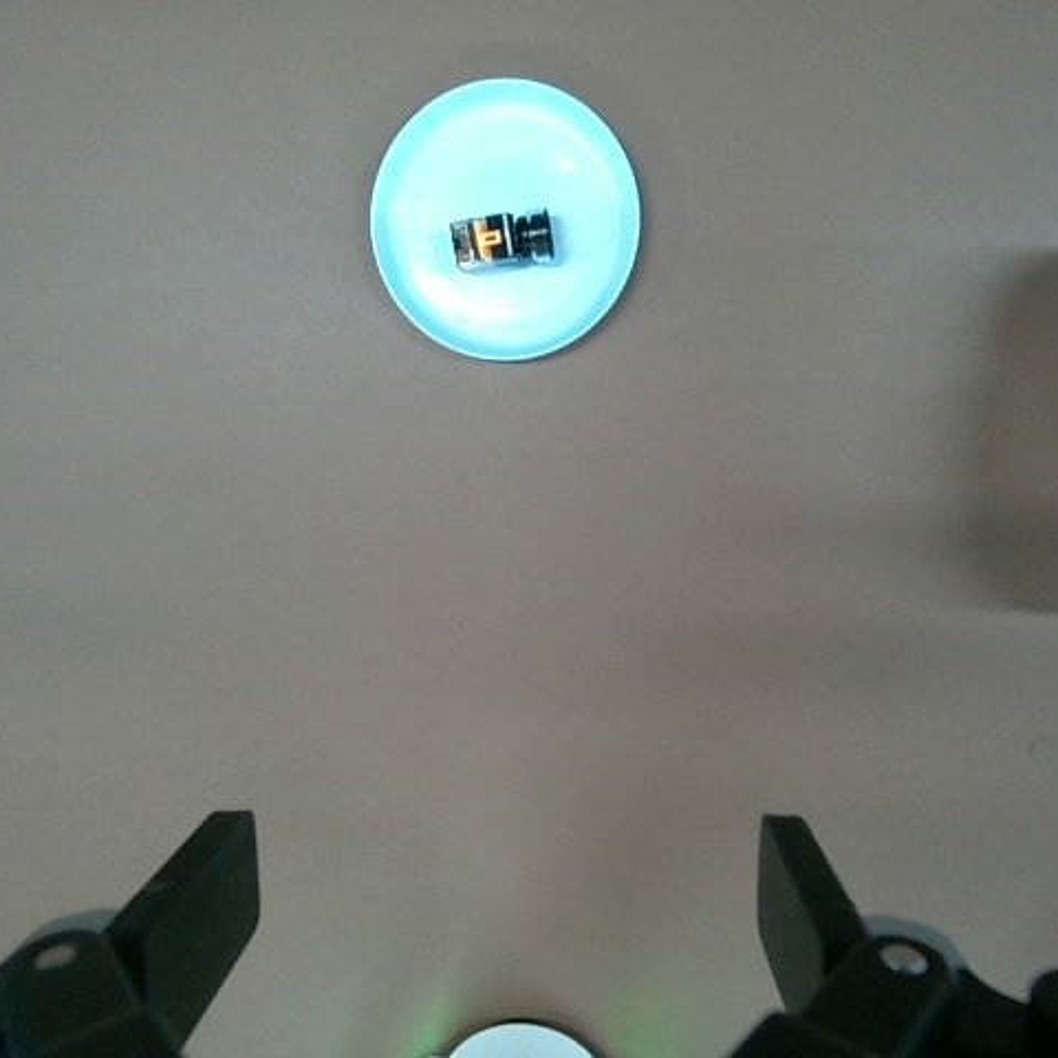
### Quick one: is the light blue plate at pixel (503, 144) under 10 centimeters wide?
no

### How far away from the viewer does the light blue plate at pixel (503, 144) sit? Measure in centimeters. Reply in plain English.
Seen from the camera, the light blue plate at pixel (503, 144) lies at a depth of 58.4 centimeters.

